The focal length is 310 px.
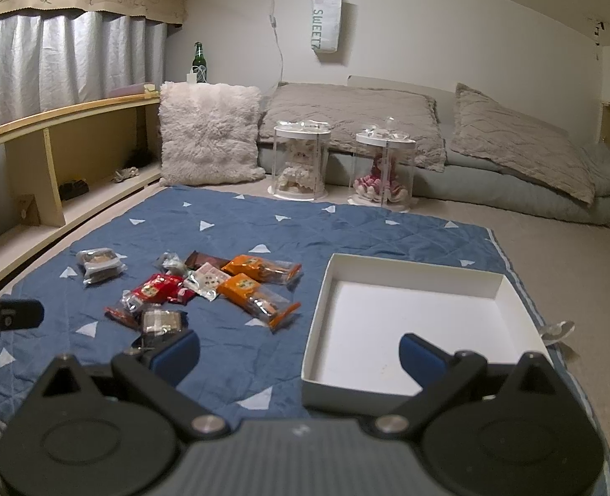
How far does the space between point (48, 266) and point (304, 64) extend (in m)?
1.29

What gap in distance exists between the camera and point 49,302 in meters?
0.37

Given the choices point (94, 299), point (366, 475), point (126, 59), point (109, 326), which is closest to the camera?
point (366, 475)

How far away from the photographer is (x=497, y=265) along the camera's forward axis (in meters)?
0.60

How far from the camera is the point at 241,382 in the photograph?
1.067 ft

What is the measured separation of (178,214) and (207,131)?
1.112 feet

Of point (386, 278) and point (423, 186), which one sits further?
point (423, 186)

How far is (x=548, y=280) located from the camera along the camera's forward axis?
56.8 cm

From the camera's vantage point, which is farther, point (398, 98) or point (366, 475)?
point (398, 98)

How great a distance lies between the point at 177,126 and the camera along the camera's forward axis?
88.2 cm

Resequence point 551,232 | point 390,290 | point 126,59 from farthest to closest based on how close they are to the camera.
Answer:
point 126,59
point 551,232
point 390,290

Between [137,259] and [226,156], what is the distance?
0.54 meters

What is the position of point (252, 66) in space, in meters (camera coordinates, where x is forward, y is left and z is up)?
(1.290, 0.249, 0.877)

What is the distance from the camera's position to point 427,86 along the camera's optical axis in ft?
3.91

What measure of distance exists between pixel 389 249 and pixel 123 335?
52.2 centimetres

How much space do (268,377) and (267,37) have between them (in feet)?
4.75

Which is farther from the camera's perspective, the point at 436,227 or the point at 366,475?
the point at 436,227

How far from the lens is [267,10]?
3.741 ft

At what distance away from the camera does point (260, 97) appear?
3.385 feet

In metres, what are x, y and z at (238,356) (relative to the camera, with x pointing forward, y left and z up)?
(0.363, 0.083, -0.135)

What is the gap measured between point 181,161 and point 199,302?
0.62 metres

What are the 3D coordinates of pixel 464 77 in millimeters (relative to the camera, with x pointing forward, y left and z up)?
(1126, -730, 790)

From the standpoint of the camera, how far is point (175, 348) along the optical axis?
103 mm
